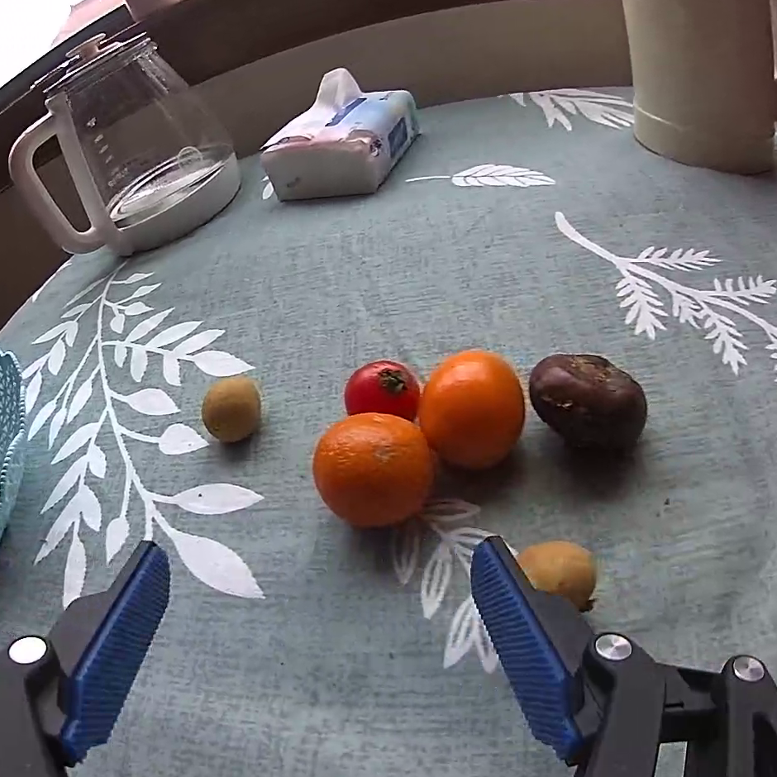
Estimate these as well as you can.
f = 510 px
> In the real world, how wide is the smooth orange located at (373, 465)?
Around 3.8 cm
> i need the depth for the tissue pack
Around 33.1 cm
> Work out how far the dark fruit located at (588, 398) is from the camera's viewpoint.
Around 14.2 cm
